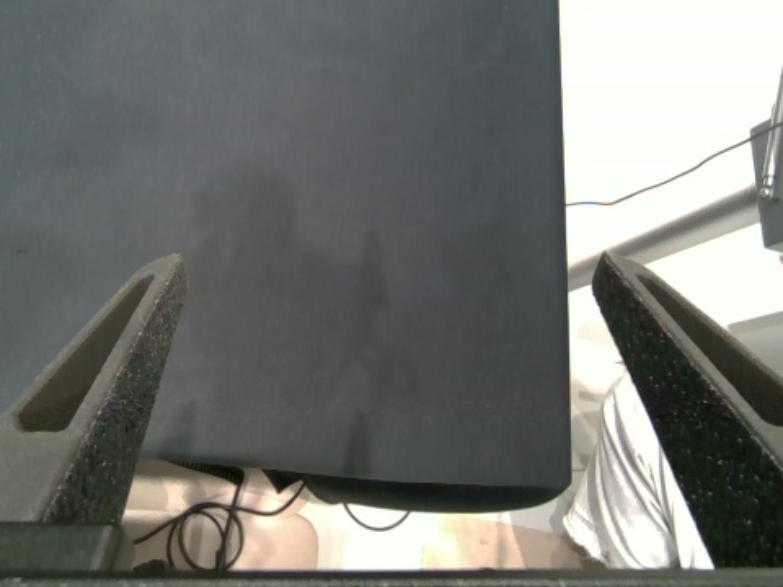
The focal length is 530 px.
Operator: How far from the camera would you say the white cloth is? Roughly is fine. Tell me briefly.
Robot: About 879 mm.
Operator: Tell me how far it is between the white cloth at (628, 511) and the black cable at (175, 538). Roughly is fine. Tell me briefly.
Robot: Somewhere around 797 mm.
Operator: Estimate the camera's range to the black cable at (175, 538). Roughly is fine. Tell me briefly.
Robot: Estimated at 973 mm.
